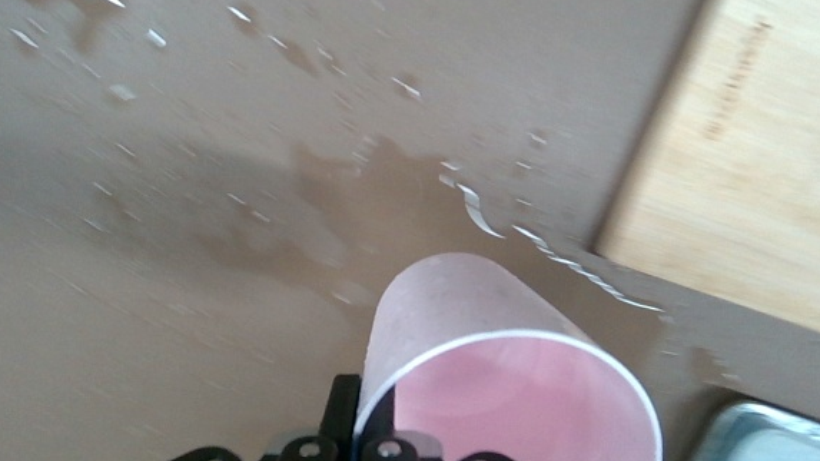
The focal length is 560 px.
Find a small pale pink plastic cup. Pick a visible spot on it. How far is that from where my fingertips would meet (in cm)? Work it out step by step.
Where the fingertips would meet: at (363, 429), depth ≈ 16.4 cm
Small pale pink plastic cup: at (490, 370), depth ≈ 21.3 cm
Forward = object depth - fingertip depth = 21.3 - 16.4 = 4.9 cm
Right of the fingertips ≈ 4.6 cm
Down from the fingertips ≈ -0.4 cm
Total distance = √(forward² + right² + down²) = √(4.9² + 4.6² + (-0.4)²) = 6.7 cm
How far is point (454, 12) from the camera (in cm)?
29.4
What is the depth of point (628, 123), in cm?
31.9
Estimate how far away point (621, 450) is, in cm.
15.5
